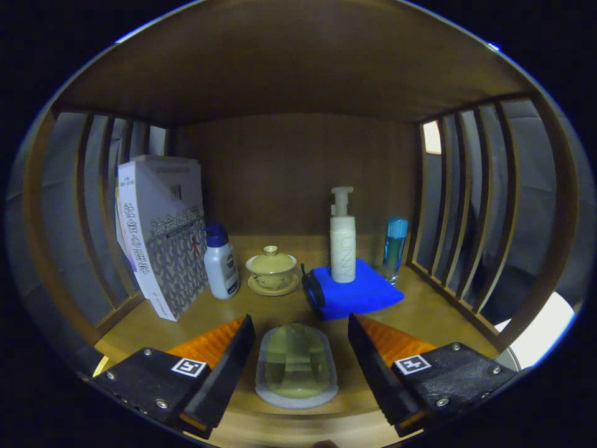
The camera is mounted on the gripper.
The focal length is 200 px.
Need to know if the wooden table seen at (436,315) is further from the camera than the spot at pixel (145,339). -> Yes
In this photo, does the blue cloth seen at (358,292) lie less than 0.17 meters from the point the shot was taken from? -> No
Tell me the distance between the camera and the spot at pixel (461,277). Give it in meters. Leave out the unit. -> 0.231
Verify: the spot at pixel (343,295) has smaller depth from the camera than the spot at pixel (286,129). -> Yes
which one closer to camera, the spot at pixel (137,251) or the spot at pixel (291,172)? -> spot at pixel (137,251)
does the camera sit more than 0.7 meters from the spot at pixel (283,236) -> No
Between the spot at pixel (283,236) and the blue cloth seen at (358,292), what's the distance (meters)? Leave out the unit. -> 0.195
